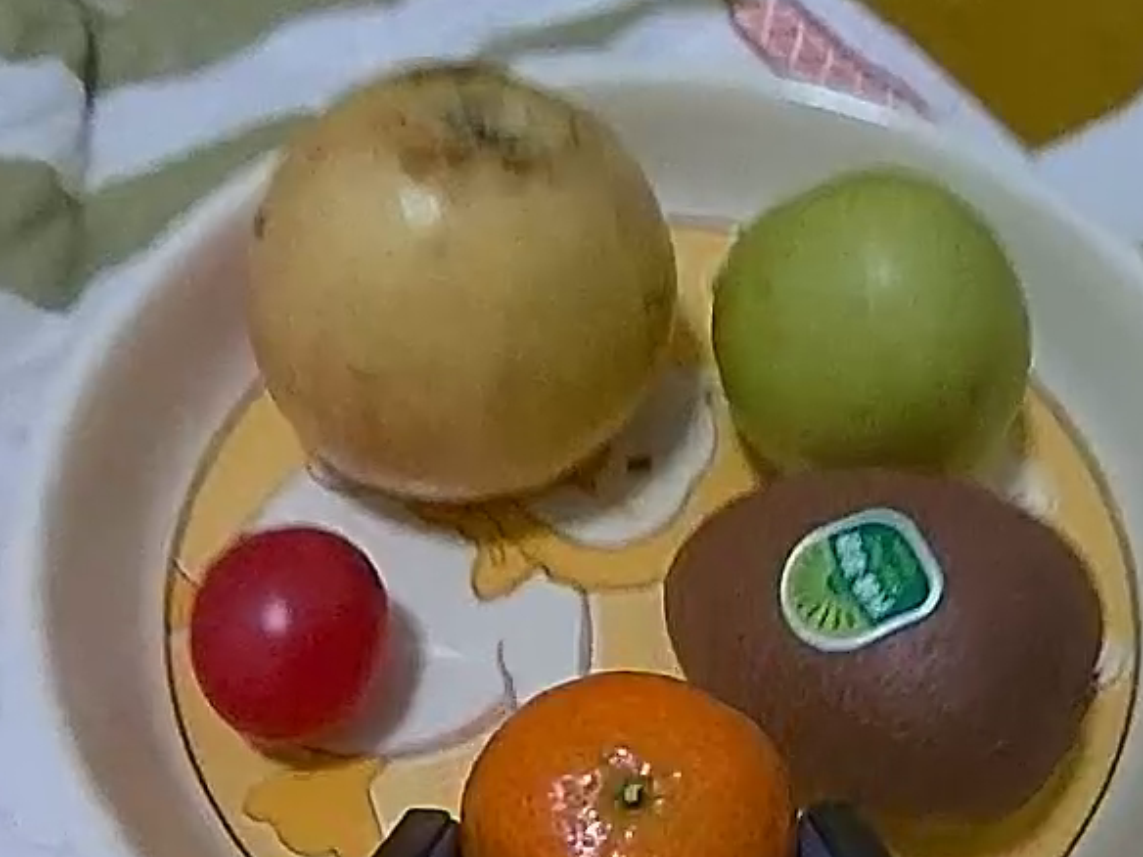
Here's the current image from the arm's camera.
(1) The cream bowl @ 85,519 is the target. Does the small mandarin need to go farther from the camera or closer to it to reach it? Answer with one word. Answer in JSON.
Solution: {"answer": "farther"}
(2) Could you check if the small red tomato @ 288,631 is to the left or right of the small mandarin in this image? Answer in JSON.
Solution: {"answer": "left"}
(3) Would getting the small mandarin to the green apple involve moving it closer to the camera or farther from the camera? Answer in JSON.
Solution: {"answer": "farther"}
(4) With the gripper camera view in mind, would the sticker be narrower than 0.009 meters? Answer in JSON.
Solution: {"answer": false}
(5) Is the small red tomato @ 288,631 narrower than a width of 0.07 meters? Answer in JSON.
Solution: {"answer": true}
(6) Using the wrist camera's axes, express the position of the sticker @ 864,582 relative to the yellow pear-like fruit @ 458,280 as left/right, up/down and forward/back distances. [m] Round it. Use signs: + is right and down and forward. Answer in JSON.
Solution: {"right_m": 0.06, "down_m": 0.04, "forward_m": -0.02}
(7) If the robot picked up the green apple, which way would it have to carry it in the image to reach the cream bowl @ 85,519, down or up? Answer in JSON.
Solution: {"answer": "down"}
